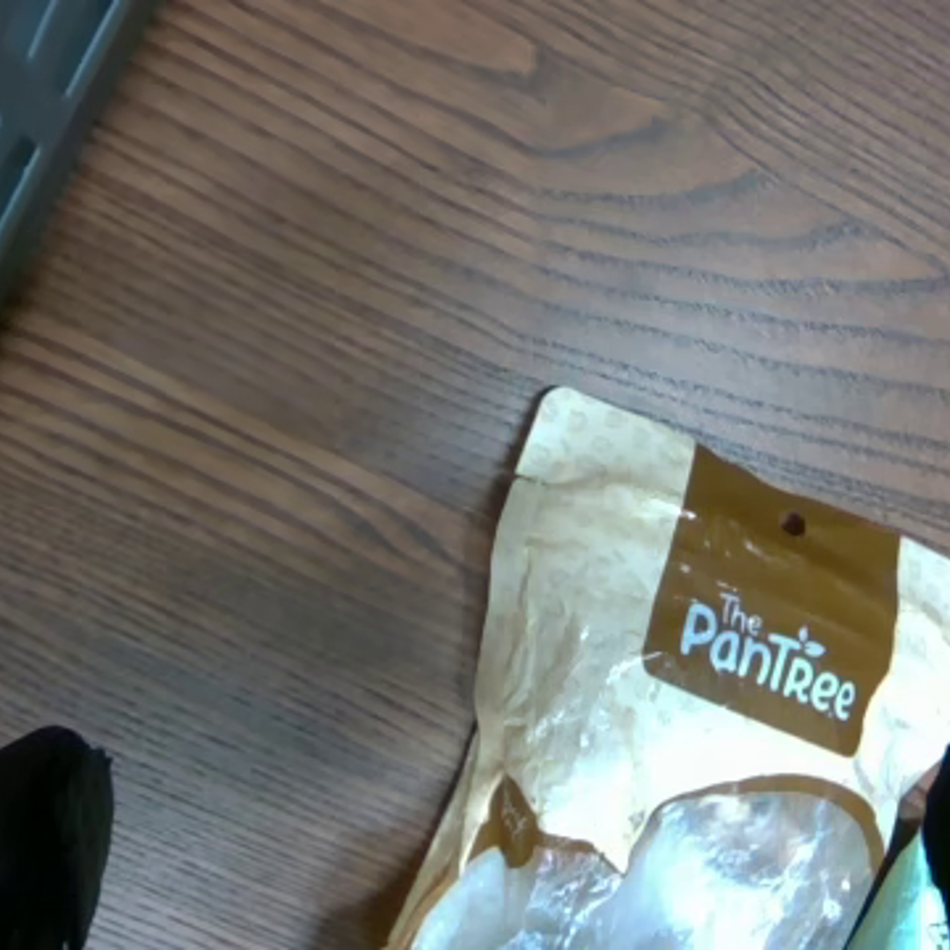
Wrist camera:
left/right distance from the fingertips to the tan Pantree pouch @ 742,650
6 cm right
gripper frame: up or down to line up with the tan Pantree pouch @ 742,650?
down
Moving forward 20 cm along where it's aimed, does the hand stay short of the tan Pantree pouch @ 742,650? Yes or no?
no
